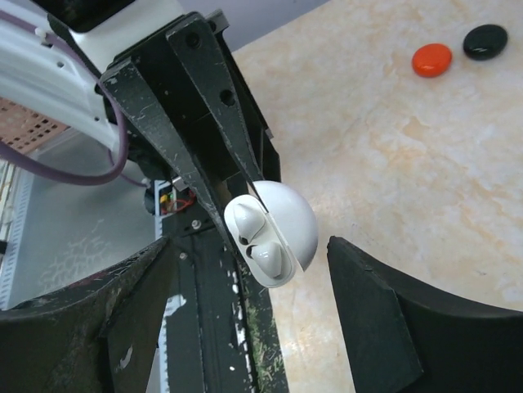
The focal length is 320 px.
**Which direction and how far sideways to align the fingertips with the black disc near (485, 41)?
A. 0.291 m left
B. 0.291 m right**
B

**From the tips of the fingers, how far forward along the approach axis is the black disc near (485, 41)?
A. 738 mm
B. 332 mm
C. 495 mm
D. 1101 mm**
B

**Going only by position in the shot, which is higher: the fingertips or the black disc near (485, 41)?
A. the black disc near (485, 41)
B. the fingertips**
A

